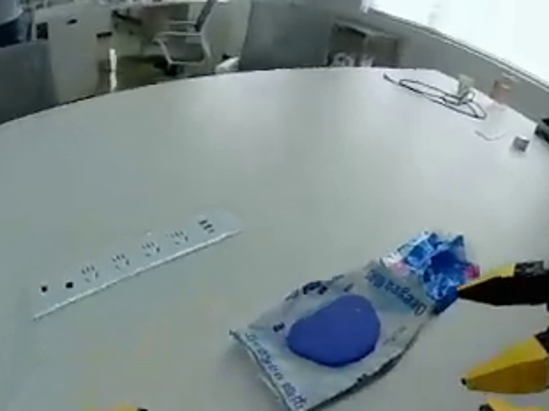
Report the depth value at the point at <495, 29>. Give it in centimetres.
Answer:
182.3
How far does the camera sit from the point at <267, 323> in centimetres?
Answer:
36.3
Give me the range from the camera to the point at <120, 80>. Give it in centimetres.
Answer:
314.5
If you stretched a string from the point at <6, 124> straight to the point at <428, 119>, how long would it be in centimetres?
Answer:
112.8
